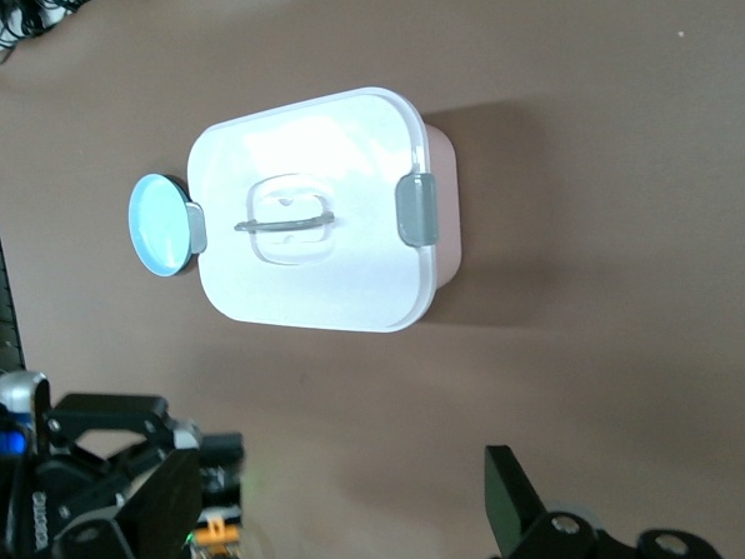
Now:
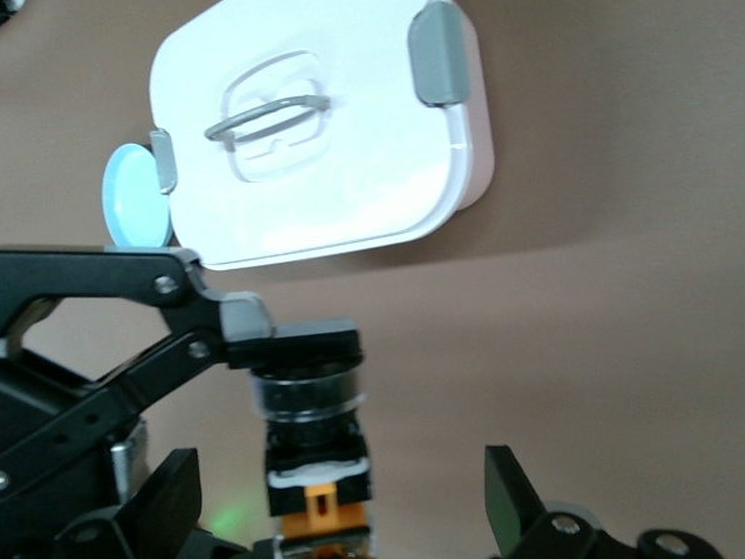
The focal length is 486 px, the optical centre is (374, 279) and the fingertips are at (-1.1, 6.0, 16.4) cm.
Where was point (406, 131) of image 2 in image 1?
[390, 257]
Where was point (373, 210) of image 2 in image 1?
[361, 307]
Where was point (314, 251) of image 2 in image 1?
[314, 324]
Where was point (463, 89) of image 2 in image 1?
[432, 236]
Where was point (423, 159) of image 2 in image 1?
[400, 280]
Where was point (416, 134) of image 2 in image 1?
[396, 261]
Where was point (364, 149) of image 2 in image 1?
[357, 261]
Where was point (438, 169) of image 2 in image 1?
[410, 290]
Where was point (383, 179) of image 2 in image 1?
[370, 286]
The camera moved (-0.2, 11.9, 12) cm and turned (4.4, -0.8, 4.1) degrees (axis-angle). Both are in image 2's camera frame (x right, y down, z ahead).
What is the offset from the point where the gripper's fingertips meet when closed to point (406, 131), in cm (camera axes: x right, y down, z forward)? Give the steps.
In image 1: (390, 257)
Lens distortion: small
Without the rotation = (390, 257) rotated by (-4.4, 0.8, -4.1) degrees = (397, 293)
Parallax in y = 293 − 131 = 162 px
Pixels from centre = 293 − 279 = 14 px
Depth = (focal length × move down − pixels from centre × move ahead) / parallax = (486 × 11.9 − 14 × 12) / 162 = (5783.4 − 168) / 162 = 5615.4 / 162 = 34.7 cm
Right of the camera = (x − centre x) × depth / focal length = (406 − 374) × 34.7 / 486 = 2.3 cm
Down from the camera = (y − centre y) × depth / focal length = (131 − 279) × 34.7 / 486 = -10.6 cm
From the fingertips = (right, down, depth) − fingertips = (2.3, -10.6, 34.7) − (-1.1, 6.0, 16.4) = (3.4, -16.6, 18.3) cm
Is that point where the fingertips would close? no
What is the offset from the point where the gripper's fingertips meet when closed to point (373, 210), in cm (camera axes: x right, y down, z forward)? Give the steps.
In image 1: (361, 307)
Lens distortion: small
Without the rotation = (361, 307) rotated by (-4.4, 0.8, -4.1) degrees = (371, 345)
Parallax in y = 345 − 210 = 135 px
Pixels from centre = 345 − 279 = 66 px
Depth = (focal length × move down − pixels from centre × move ahead) / parallax = (486 × 11.9 − 66 × 12) / 135 = (5783.4 − 792) / 135 = 4991.4 / 135 = 37.0 cm
Right of the camera = (x − centre x) × depth / focal length = (373 − 374) × 37.0 / 486 = -0.1 cm
Down from the camera = (y − centre y) × depth / focal length = (210 − 279) × 37.0 / 486 = -5.3 cm
From the fingertips = (right, down, depth) − fingertips = (-0.1, -5.3, 37.0) − (-1.1, 6.0, 16.4) = (1.0, -11.3, 20.6) cm
Is that point where the fingertips would close? no
